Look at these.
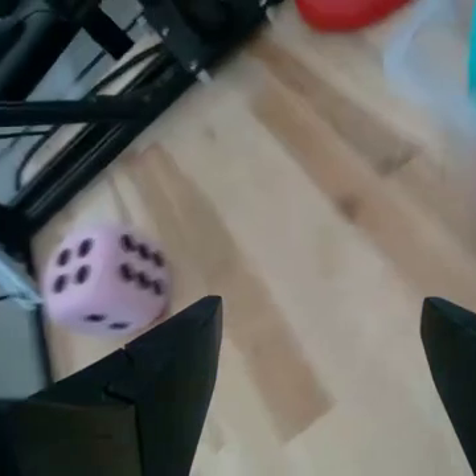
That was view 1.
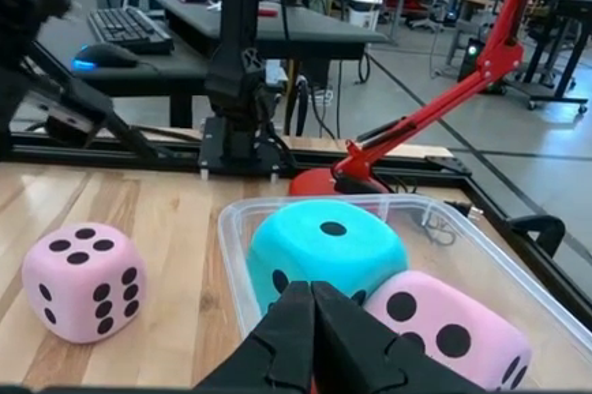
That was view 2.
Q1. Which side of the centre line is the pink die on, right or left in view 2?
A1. Left

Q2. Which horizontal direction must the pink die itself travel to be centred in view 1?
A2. Right

